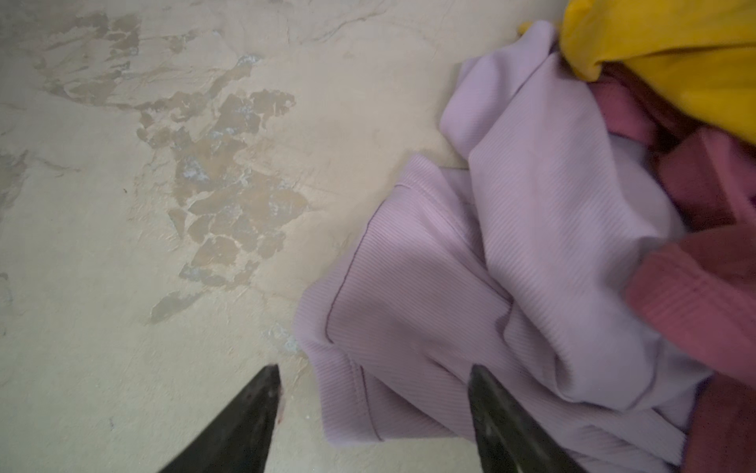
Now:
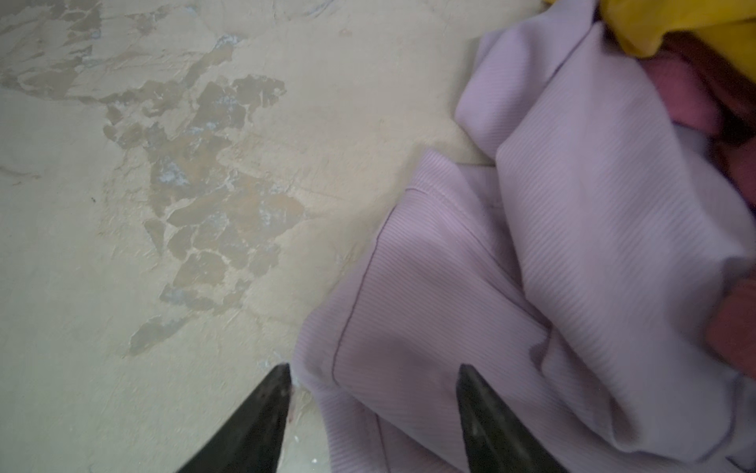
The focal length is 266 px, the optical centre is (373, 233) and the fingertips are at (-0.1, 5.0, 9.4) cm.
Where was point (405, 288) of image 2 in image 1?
[389, 265]
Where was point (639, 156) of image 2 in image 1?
[580, 159]
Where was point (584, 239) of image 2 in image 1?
[532, 223]
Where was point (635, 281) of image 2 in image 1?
[573, 256]
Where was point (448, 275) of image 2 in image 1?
[426, 255]
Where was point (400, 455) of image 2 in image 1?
[381, 407]
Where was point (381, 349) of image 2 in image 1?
[367, 313]
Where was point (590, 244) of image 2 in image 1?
[538, 227]
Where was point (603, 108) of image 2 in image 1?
[555, 121]
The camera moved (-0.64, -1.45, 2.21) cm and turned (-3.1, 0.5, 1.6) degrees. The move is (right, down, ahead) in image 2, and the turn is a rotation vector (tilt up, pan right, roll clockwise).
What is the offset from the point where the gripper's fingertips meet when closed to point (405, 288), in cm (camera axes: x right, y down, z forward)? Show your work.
Same point in image 1: (389, 265)
Lens distortion: small
With the camera's turn undone = (389, 265) rotated by (3.1, -0.5, -1.6) degrees = (387, 250)
Parallax in y = 250 − 288 = -38 px
Pixels from centre = 250 − 233 = 17 px
Depth = (focal length × move down − pixels from centre × move ahead) ÷ parallax = (266 × (-1.45) − 17 × 2.21) ÷ (-38) = (-385.7 − 37.57) ÷ (-38) = -423.27 ÷ (-38) = 11.1 cm
Right of the camera = (x − centre x) × depth ÷ focal length = (405 − 373) × 11.1 ÷ 266 = 1.3 cm
Down from the camera = (y − centre y) × depth ÷ focal length = (288 − 233) × 11.1 ÷ 266 = 2.3 cm
Offset = (right, down, depth) − fingertips = (1.3, 2.3, 11.1) − (-0.1, 5.0, 9.4) = (1.4, -2.7, 1.7) cm
Would closing now pinch that exact spot? no
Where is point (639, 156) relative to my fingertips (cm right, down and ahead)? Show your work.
Same point in image 1: (580, 159)
Lens distortion: small
With the camera's turn undone = (580, 159) rotated by (3.1, -0.5, -1.6) degrees = (577, 138)
Parallax in x = 577 − 639 = -62 px
Pixels from centre = 577 − 373 = 204 px
Depth = (focal length × move right − pixels from centre × move ahead) ÷ parallax = (266 × (-0.64) − 204 × 2.21) ÷ (-62) = (-170.24 − 450.84) ÷ (-62) = -621.08 ÷ (-62) = 10.0 cm
Right of the camera ≈ 10.0 cm
Down from the camera ≈ -2.7 cm
Offset = (right, down, depth) − fingertips = (10.0, -2.7, 10.0) − (-0.1, 5.0, 9.4) = (10.1, -7.7, 0.6) cm
Would closing now pinch that exact spot? no
